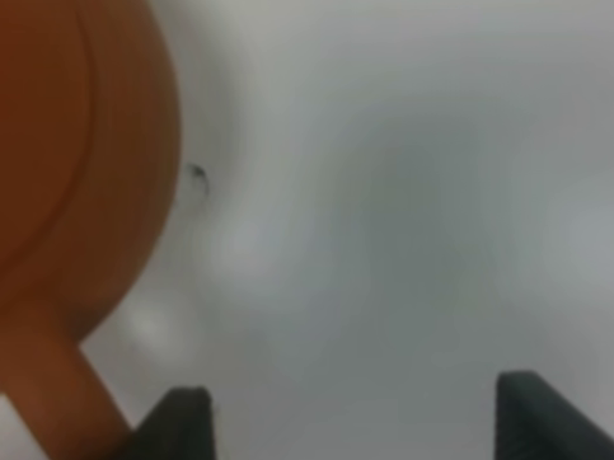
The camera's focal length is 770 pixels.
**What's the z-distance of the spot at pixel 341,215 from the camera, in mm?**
It's roughly 199 millimeters from the lens.

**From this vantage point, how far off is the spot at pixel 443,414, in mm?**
Estimated at 214 millimeters.

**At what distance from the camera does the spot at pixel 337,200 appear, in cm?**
Estimated at 19.9 centimeters.

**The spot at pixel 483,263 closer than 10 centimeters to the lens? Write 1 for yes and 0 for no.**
0

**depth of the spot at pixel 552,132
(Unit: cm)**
It's about 23.4 centimeters away.

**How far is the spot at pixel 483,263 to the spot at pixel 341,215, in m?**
Around 0.049 meters.

